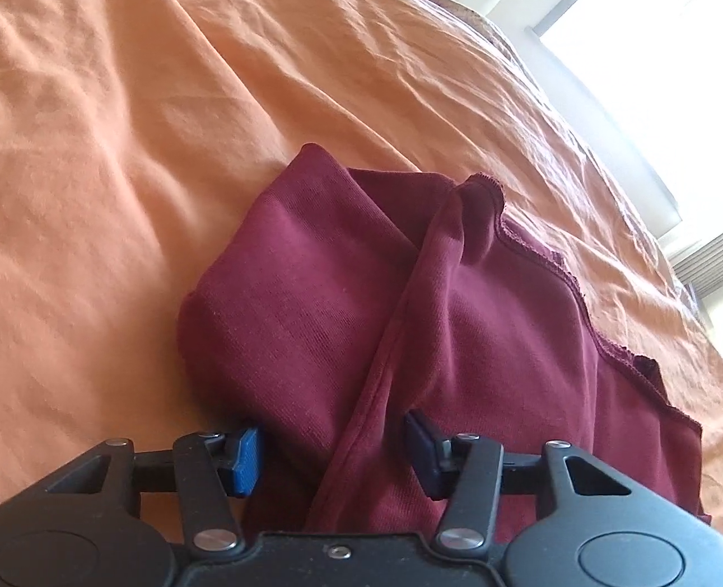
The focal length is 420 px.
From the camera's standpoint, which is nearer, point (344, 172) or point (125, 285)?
point (125, 285)

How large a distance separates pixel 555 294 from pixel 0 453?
11.08 inches

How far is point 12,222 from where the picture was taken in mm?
114

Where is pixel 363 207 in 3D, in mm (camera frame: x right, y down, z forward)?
(1, -42, 201)

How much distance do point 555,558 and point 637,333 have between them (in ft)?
1.33

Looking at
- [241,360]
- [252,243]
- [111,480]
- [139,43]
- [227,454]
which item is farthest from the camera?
[139,43]

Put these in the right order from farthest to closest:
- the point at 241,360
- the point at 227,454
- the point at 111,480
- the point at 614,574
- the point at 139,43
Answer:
1. the point at 139,43
2. the point at 241,360
3. the point at 227,454
4. the point at 111,480
5. the point at 614,574

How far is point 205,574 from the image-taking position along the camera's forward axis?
48 millimetres

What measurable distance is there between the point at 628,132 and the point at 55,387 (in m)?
2.67

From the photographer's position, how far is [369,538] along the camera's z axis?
59 mm

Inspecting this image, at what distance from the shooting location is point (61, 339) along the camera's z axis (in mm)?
111

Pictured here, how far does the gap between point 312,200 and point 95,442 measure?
13.7 cm

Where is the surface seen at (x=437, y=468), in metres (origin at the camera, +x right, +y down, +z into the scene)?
(0.020, 0.045, 0.101)

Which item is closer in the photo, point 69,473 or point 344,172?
point 69,473

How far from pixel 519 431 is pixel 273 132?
0.666ft

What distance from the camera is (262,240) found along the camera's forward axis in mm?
160

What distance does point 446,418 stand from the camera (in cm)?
15.7

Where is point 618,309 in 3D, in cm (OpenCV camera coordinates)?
(25.0, 1.2, 35.3)

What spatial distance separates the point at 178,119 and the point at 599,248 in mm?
408

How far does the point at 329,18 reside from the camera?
0.29m

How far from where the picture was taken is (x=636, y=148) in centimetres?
196.5

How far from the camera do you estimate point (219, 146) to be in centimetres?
19.7

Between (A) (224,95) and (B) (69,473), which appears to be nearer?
(B) (69,473)
